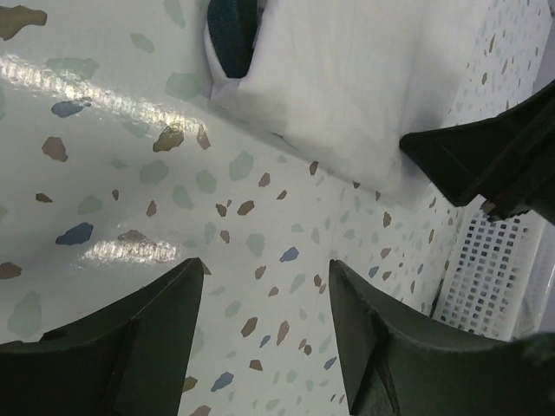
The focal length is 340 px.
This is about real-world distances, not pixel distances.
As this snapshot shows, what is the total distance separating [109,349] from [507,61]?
24.79 inches

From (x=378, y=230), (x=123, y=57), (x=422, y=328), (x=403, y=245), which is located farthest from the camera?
(x=403, y=245)

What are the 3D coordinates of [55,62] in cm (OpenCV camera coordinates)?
(-9.4, -6.1, 13.7)

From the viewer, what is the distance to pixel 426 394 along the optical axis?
0.182 ft

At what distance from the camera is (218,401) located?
241 mm

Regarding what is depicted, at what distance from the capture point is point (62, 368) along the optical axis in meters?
0.053

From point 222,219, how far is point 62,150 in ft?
0.304

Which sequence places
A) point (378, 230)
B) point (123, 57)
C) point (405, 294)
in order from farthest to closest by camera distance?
point (405, 294), point (378, 230), point (123, 57)

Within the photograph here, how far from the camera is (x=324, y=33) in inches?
7.94

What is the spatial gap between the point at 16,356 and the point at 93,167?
5.07 inches

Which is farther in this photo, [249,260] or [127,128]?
[249,260]

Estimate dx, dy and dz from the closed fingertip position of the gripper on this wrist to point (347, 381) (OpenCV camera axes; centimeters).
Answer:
(2.9, 3.2, -3.7)

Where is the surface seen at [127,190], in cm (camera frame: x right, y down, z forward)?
(-7.7, -1.0, 16.8)

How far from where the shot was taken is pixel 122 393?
74mm

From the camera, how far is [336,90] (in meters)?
0.215

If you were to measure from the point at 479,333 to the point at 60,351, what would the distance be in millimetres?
497

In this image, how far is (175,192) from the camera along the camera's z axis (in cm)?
18.5

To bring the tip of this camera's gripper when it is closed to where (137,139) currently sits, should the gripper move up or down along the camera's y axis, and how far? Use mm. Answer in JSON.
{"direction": "up", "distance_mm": 59}

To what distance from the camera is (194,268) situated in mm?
135

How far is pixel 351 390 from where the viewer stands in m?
0.105

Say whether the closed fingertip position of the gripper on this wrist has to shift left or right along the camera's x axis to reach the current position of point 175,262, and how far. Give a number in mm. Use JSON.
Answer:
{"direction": "left", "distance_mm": 54}

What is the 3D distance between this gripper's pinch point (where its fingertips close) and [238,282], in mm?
88

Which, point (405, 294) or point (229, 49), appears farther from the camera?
point (405, 294)

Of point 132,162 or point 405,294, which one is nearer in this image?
point 132,162

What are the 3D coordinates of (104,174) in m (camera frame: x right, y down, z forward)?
(-0.085, -0.017, 0.159)

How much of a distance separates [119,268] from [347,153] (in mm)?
165

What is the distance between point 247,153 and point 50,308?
131 mm
